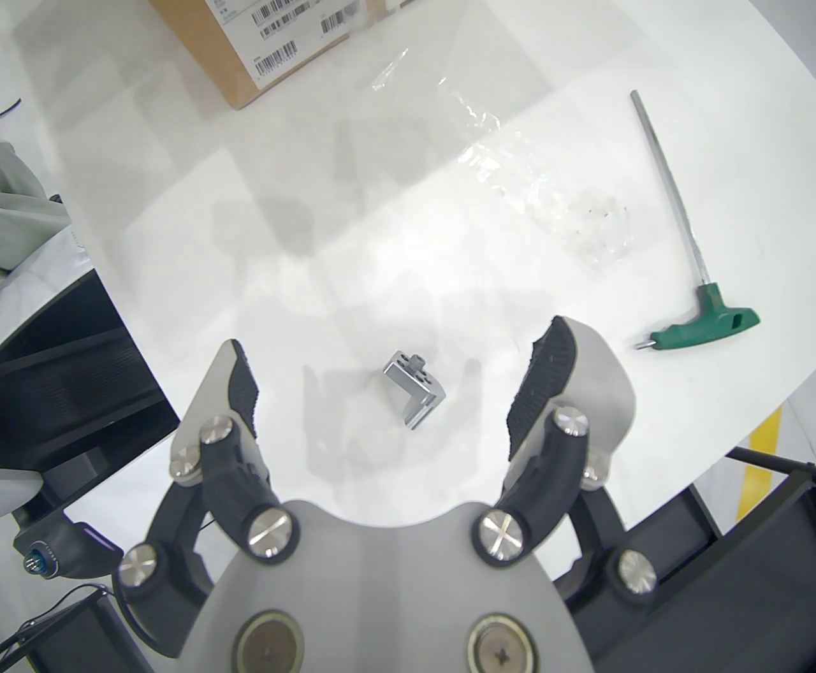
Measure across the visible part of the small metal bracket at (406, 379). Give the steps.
Physical size ≈ 4.3 cm
Endpoints: (392, 357), (428, 413)
Size in the image = √((428 - 392)² + (413 - 357)²) = 67 px
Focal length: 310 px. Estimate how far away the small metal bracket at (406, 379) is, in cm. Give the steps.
Distance = focal length · physical size / size in the image = 310 · 4.3 / 67 = 19.9 cm
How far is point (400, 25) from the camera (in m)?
0.223
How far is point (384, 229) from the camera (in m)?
0.218
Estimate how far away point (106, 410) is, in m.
0.473
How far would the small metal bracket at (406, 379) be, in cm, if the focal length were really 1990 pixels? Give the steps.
Distance = focal length · physical size / size in the image = 1990 · 4.3 / 67 = 127.7 cm
